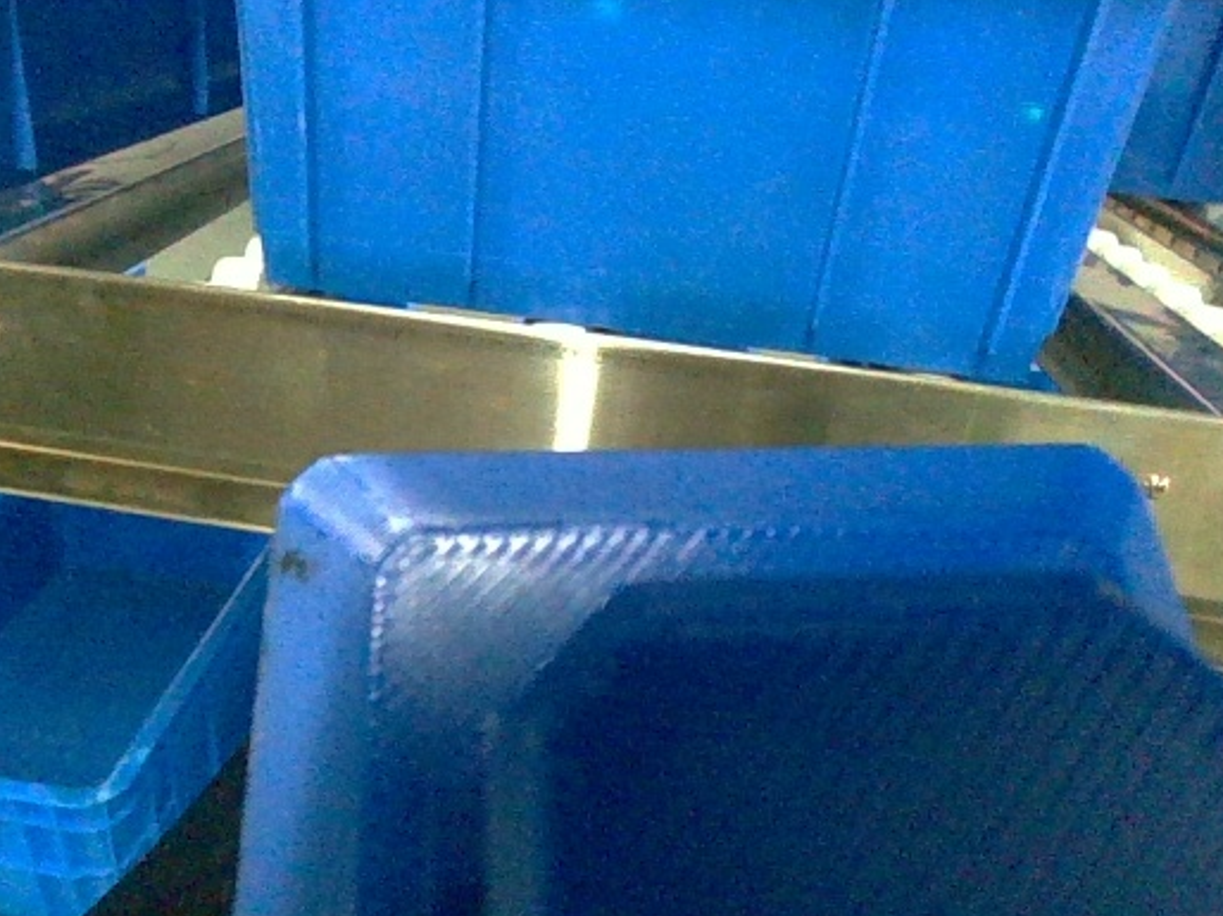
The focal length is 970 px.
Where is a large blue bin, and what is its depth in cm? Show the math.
Pixel: (638, 86)
Edges: (247, 57), (1123, 136)
Size in the image = √((1123 − 247)² + (136 − 57)²) = 880 px
True size ≈ 30.5 cm
Distance = focal length × true size ÷ size in the image = 970 × 30.5 ÷ 880 = 33.6 cm
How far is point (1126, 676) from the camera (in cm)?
6.1
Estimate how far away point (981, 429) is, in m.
0.309
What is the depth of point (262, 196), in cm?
36.9
